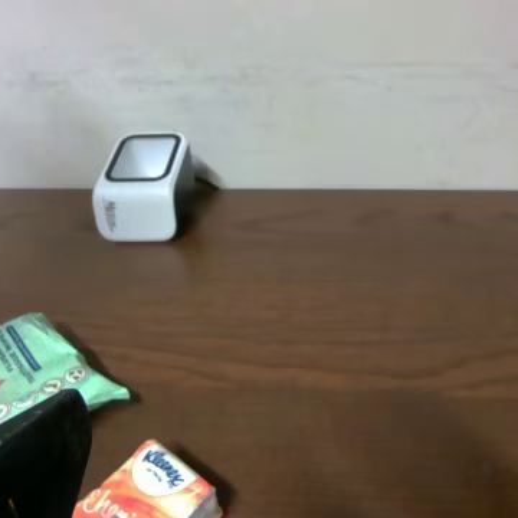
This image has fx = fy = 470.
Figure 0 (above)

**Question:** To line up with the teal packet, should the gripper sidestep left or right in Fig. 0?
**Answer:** left

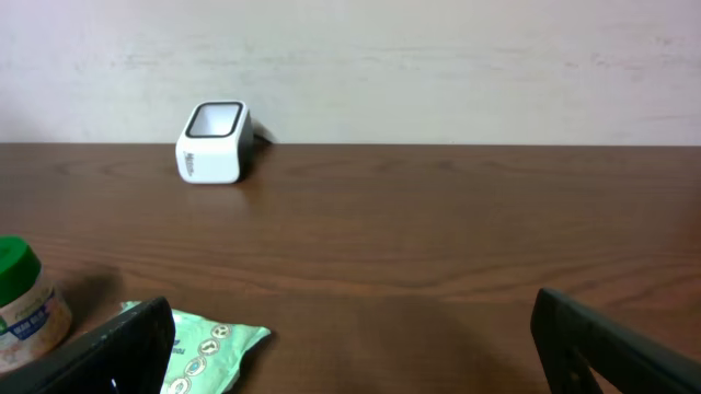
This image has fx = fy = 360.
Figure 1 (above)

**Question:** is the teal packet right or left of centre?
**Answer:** left

